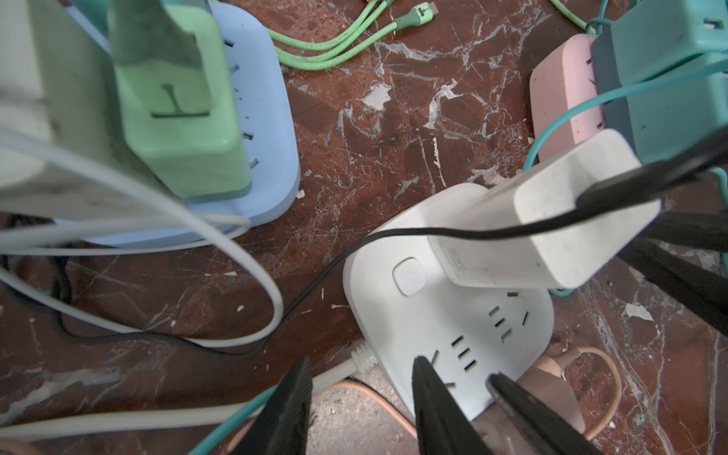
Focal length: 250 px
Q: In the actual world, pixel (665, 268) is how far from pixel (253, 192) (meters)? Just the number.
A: 0.172
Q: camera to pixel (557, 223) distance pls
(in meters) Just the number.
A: 0.072
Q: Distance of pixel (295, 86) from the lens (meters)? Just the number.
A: 0.154
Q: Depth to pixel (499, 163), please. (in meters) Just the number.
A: 0.180
